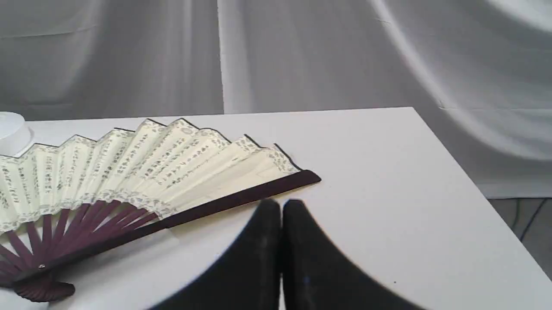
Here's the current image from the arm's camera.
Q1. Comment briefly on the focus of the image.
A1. The fan and table look fairly sharp, while the dark shape in the foreground is blurred.

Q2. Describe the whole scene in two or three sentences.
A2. An open folding fan with cream, patterned pleats and dark ribs lies on a white table. Part of a round white object shows at the left edge, and pale grey fabric hangs behind the table. The dark shape of what looks like the gripper rises from the bottom of the view.

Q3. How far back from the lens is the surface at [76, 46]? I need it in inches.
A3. 52.5

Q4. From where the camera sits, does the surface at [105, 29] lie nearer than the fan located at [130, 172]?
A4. no

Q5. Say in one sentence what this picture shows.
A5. A spread-out hand fan with dark ribs rests on a white tabletop in front of a light grey curtain, with a dark gripper in the foreground.

